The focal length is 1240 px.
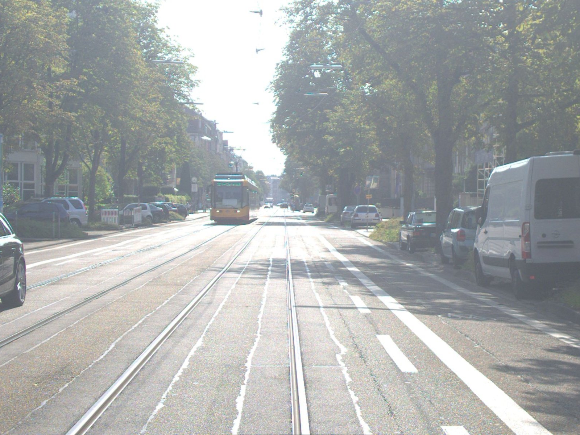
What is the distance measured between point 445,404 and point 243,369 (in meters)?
2.38

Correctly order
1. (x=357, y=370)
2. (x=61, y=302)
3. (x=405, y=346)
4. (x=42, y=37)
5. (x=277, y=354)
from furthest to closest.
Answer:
(x=42, y=37), (x=61, y=302), (x=405, y=346), (x=277, y=354), (x=357, y=370)

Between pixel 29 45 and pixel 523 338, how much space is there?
3502 centimetres

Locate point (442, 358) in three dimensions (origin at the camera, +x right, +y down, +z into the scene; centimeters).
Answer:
(150, 139, 1226)

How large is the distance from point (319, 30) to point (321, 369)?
94.0 feet

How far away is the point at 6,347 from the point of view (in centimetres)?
1277

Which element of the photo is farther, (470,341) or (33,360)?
(470,341)

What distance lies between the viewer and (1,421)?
8378 millimetres

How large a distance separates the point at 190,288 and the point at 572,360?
967 centimetres

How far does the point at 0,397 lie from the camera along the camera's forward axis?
938cm

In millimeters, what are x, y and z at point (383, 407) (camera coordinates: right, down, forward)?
(700, 1408, 9281)

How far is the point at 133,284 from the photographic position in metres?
22.2

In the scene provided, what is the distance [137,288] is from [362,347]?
894 centimetres

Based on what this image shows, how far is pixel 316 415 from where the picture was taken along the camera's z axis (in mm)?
8875

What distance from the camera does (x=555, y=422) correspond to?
8.82 m

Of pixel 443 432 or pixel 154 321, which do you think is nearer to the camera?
pixel 443 432

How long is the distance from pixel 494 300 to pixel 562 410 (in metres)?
11.3

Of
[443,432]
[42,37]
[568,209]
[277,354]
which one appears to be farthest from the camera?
[42,37]

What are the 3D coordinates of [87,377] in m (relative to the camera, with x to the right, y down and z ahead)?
(-1.71, 1.34, 10.47)

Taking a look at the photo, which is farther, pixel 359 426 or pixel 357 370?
pixel 357 370

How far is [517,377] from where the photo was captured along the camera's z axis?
1115 centimetres

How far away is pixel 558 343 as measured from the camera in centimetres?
1413

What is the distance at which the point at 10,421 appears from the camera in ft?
27.5
